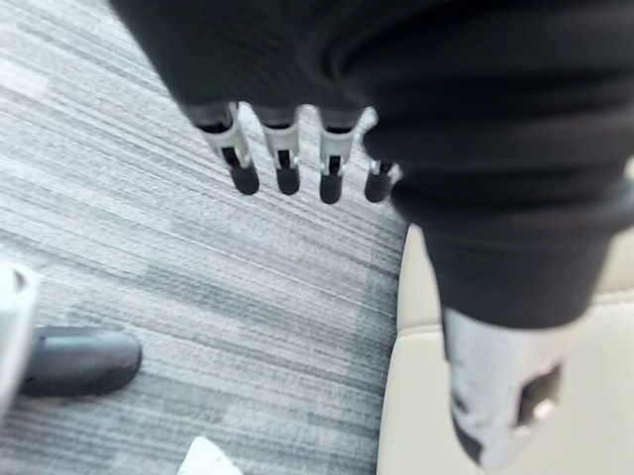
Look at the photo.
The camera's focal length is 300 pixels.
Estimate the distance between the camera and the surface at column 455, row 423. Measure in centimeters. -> Its depth is about 11.9 centimeters.
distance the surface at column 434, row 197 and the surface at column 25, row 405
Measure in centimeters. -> Estimated: 43.1 centimeters.
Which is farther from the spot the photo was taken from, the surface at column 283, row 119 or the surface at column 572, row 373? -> The surface at column 572, row 373, it's more distant.
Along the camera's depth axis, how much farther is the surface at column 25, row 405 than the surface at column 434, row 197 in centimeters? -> The surface at column 25, row 405 is farther by 23.4 centimeters.
